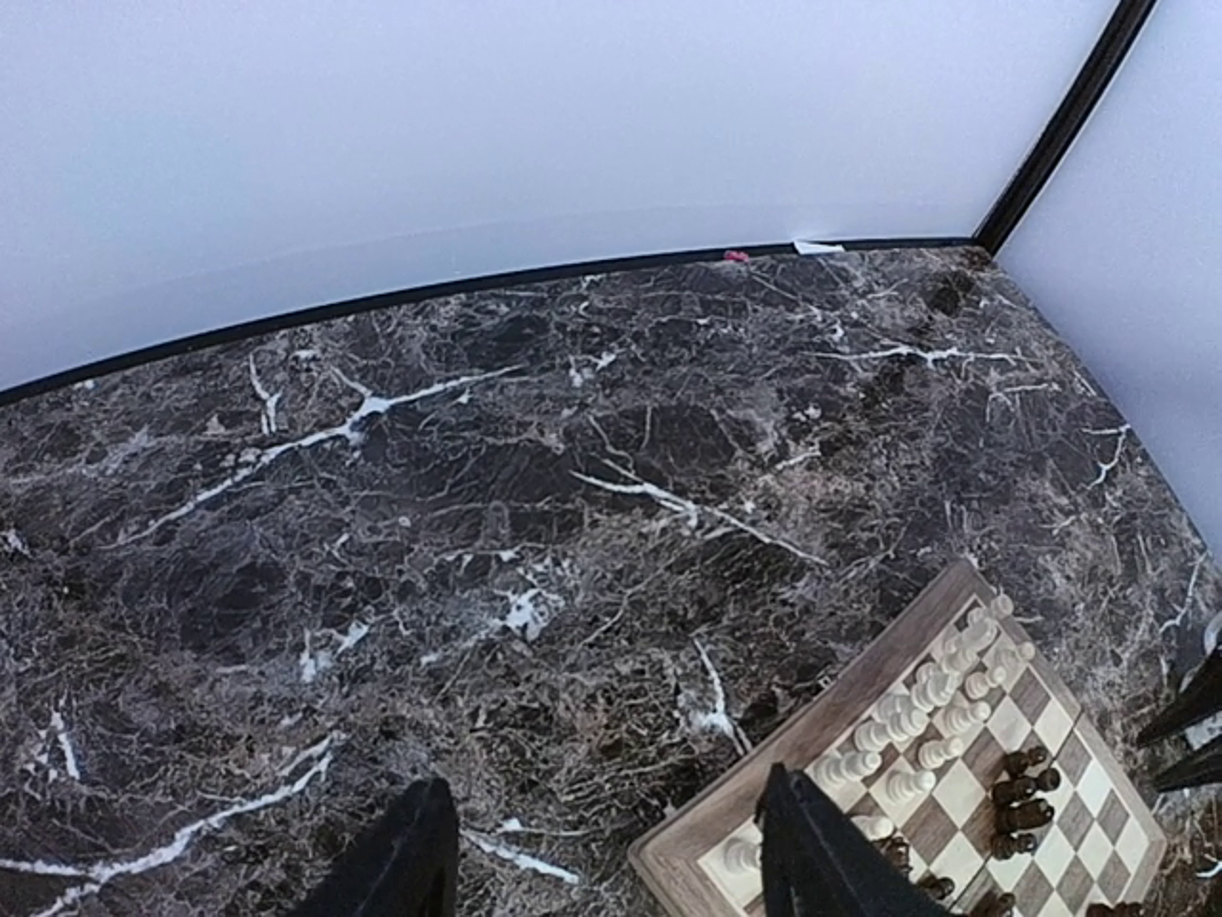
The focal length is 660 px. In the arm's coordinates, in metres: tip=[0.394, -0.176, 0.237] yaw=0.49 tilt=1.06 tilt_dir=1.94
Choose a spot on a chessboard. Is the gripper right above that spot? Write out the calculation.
Chessboard: at (1100, 849)
Where the gripper would land: (506, 853)
Offset right in the image ≈ 0.368 m
Offset up in the image ≈ -0.047 m
Image right, in the arm's axes = (cos(yaw), sin(yaw)) = (cos(0.49), sin(0.49)) = (0.882, 0.471)
Image up, in the arm's axes = (-sin(yaw), cos(yaw)) = (-0.471, 0.882)
Move = offset right * image right + offset up * image up = 0.368 * (0.882, 0.471) + (-0.047) * (-0.471, 0.882) = (0.347, 0.132) m
Target = tip + move = (0.394, -0.176) + (0.347, 0.132) = (0.741, -0.044) m
Distance to move = sqrt(0.347^2 + 0.132^2) = 0.371 m
Lined up (within 0.02 m)? 0.371 >= 0.02, so no
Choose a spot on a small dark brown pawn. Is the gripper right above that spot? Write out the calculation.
Small dark brown pawn: at (1012, 791)
Where the gripper would land: (506, 853)
Offset right in the image ≈ 0.275 m
Offset up in the image ≈ 0.006 m
Image right, in the arm's axes = (cos(yaw), sin(yaw)) = (cos(0.49), sin(0.49)) = (0.882, 0.471)
Image up, in the arm's axes = (-sin(yaw), cos(yaw)) = (-0.471, 0.882)
Move = offset right * image right + offset up * image up = 0.275 * (0.882, 0.471) + 0.006 * (-0.471, 0.882) = (0.240, 0.135) m
Target = tip + move = (0.394, -0.176) + (0.240, 0.135) = (0.634, -0.041) m
Distance to move = sqrt(0.240^2 + 0.135^2) = 0.275 m
Lined up (within 0.02 m)? 0.275 >= 0.02, so no
